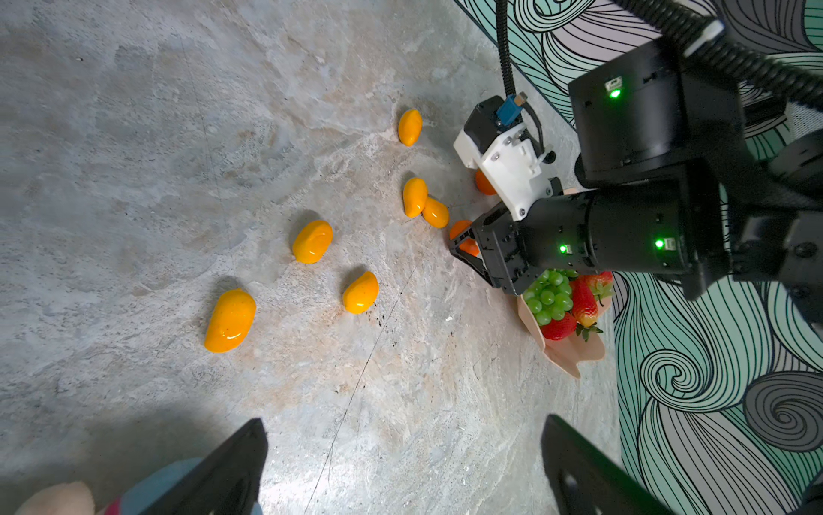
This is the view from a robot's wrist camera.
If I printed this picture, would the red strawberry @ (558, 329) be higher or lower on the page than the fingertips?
In the picture, the red strawberry @ (558, 329) appears higher than the fingertips.
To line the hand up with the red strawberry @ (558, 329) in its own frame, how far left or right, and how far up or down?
The gripper should go 210mm to the right and 166mm down.
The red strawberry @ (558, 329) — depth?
I'd estimate 394mm.
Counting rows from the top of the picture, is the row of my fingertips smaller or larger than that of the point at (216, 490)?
The row number is smaller for the fingertips.
